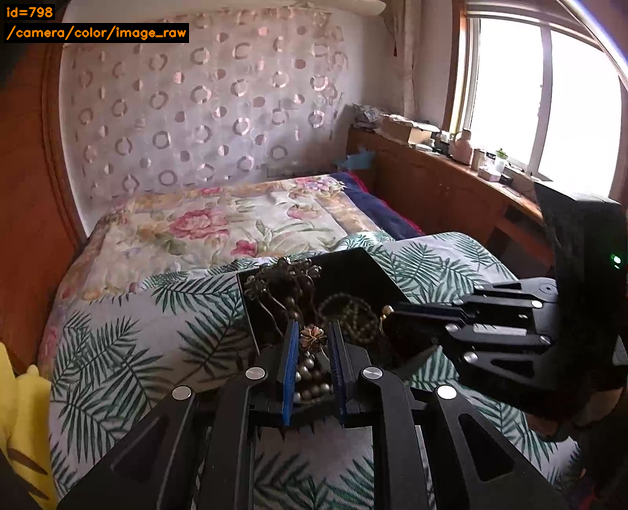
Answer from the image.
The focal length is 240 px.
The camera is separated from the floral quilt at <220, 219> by 37.4in.
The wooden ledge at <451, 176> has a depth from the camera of 47.1in.
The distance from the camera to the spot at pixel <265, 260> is 29.1in.
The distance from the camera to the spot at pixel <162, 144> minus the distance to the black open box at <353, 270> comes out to 45.0in.
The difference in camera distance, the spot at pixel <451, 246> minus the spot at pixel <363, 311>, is 5.3in.
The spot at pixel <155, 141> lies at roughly 52.9in from the camera.
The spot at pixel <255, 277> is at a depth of 7.5in.
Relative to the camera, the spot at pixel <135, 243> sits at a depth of 29.6in.
